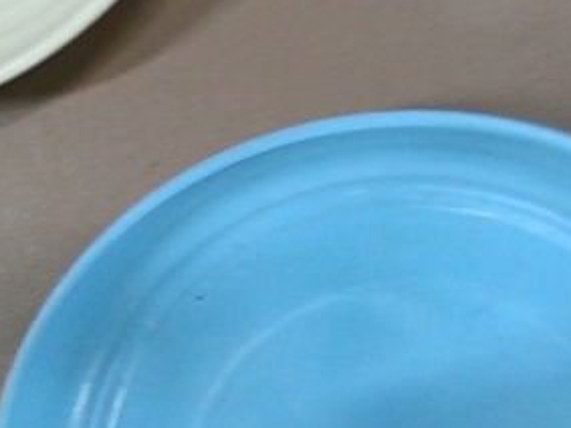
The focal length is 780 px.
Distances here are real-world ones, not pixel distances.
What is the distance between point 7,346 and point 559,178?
145 mm

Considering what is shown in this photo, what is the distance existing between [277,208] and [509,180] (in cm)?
5.2

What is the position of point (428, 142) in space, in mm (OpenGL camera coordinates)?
(30, 15, -164)

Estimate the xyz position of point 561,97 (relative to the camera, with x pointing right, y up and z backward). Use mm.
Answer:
(64, 27, -180)

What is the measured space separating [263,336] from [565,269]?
7.4 centimetres

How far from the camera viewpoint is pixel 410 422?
188 millimetres

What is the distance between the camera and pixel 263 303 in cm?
19.0

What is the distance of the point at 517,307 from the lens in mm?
181

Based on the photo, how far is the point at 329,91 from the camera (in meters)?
0.188

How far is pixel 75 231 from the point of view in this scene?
0.202m

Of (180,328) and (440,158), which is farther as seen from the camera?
(180,328)

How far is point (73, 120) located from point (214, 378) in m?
0.072

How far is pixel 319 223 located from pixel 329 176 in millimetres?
13

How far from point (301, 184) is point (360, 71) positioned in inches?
1.25

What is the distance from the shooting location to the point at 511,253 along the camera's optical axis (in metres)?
0.178

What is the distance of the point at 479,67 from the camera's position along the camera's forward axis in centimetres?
18.2

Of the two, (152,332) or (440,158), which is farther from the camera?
(152,332)

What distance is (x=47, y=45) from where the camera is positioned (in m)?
0.169

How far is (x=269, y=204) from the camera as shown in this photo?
0.180 meters

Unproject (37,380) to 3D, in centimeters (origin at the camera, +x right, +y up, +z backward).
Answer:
(-5.6, -3.8, -18.0)
